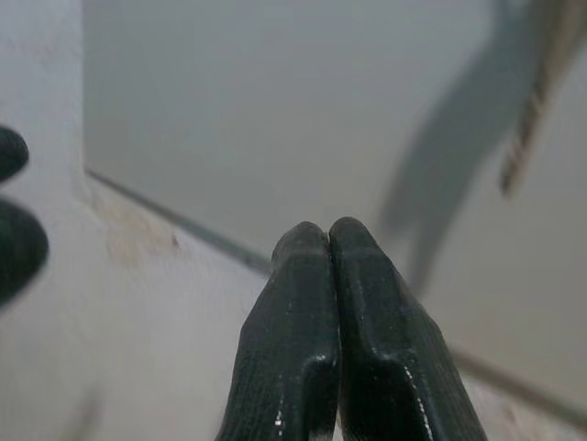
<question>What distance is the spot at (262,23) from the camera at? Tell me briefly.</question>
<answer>It's about 13.9 centimeters away.</answer>
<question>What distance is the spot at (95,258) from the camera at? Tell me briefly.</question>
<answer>It's about 24.0 centimeters away.</answer>
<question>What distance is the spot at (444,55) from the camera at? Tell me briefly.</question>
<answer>It's about 11.0 centimeters away.</answer>
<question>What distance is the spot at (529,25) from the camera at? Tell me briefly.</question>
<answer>It's about 9.6 centimeters away.</answer>
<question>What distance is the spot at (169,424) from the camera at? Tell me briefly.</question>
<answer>It's about 23.2 centimeters away.</answer>
